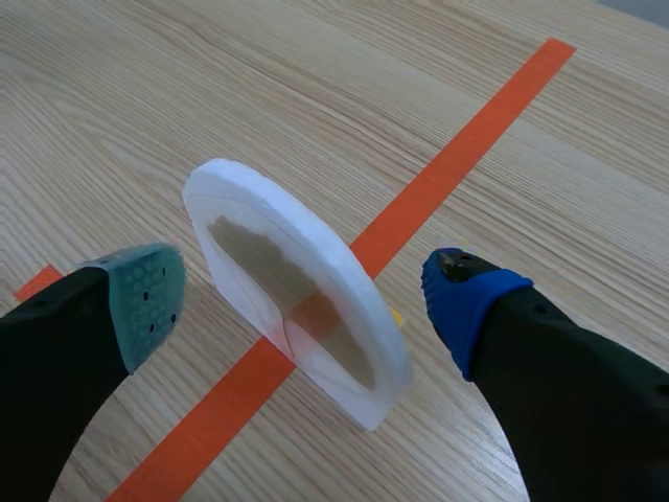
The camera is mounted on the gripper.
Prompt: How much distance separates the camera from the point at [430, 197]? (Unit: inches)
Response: Approximately 8.3 in.

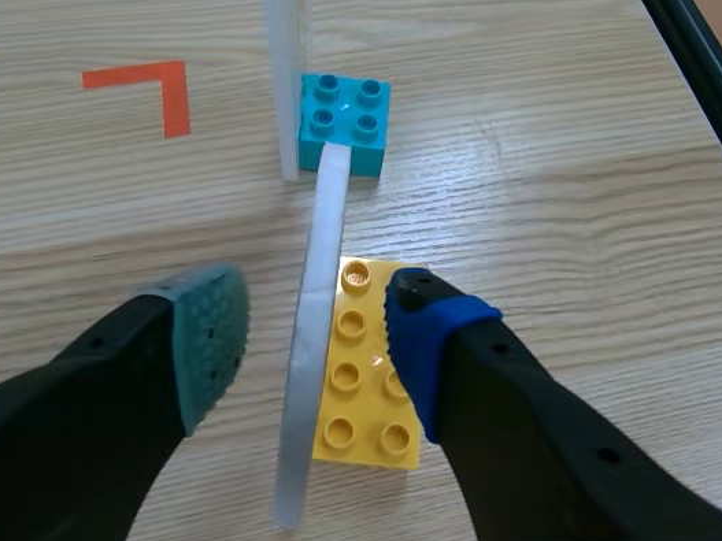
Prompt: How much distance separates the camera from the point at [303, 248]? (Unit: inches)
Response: Approximately 8.0 in.

